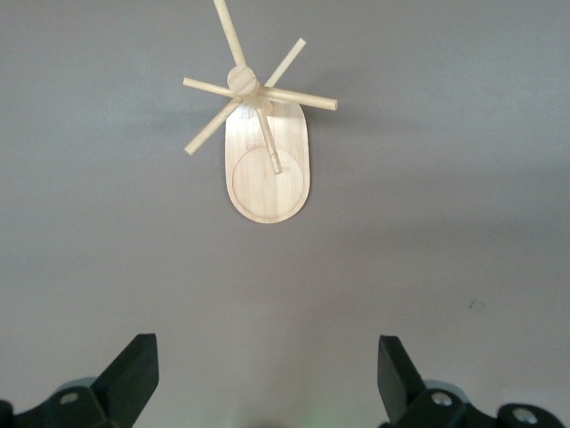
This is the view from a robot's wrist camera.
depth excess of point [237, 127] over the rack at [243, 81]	29.1cm.
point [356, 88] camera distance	60.7cm.
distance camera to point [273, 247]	65.8cm.
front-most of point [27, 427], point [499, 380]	Point [27, 427].
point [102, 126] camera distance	62.5cm.
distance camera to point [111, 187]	64.4cm.
